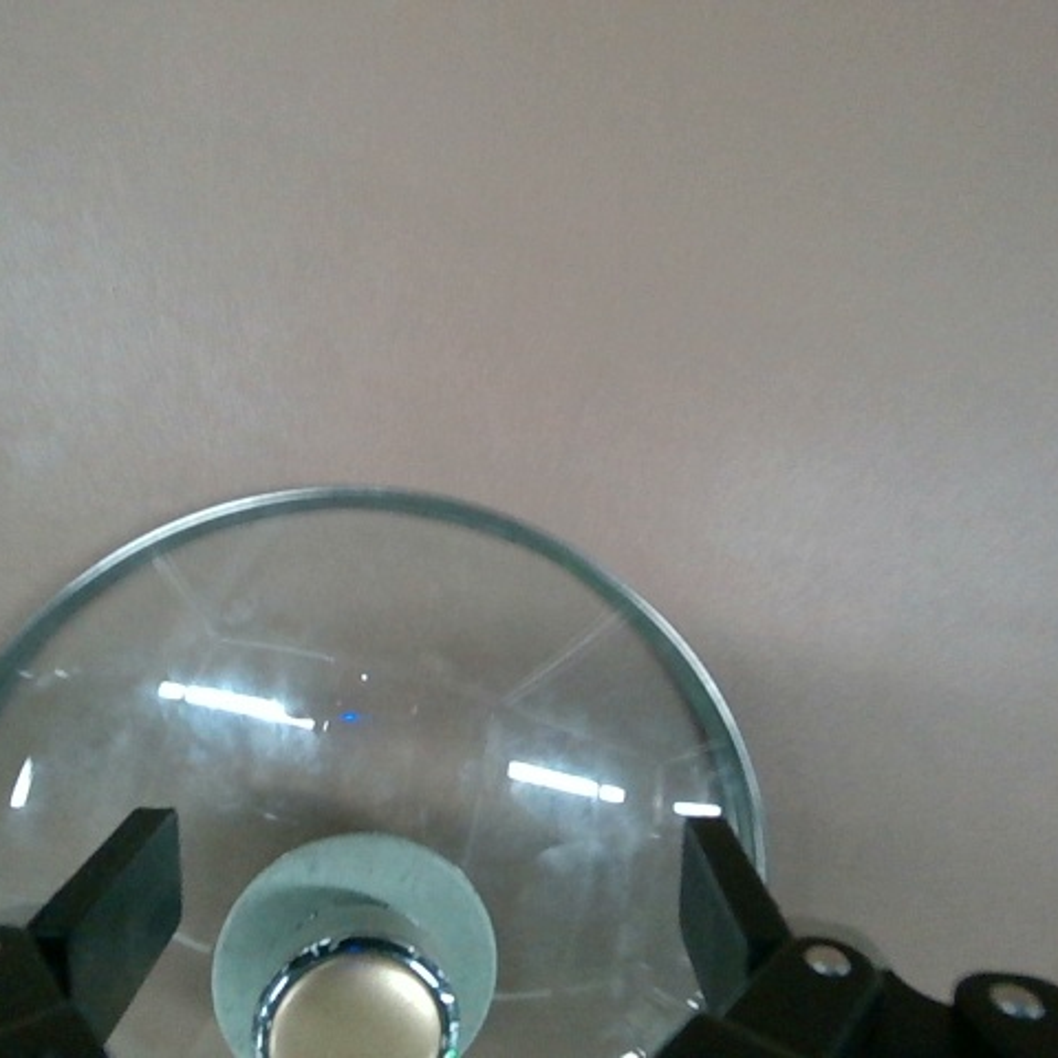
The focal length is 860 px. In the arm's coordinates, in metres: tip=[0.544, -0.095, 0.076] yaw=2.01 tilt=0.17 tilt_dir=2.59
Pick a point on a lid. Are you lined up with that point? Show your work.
Lid: pixel (397, 671)
Going straight down, the gripper lands at: (410, 755)
Gap right in the picture ≈ -0.004 m
Gap up in the picture ≈ 0.025 m
Picture right, in the arm's axes = (cos(yaw), sin(yaw)) = (cos(2.01), sin(2.01)) = (-0.425, 0.905)
Picture up, in the arm's axes = (-sin(yaw), cos(yaw)) = (-0.905, -0.425)
Move = gap right × picture right + gap up × picture up = -0.004 × (-0.425, 0.905) + 0.025 × (-0.905, -0.425) = (-0.021, -0.014) m
Target = tip + move = (0.544, -0.095) + (-0.021, -0.014) = (0.523, -0.109) m
Distance to move = √((-0.021)² + (-0.014)²) = 0.025 m
Lined up (within 0.02 m)? 0.025 ≥ 0.02, so no
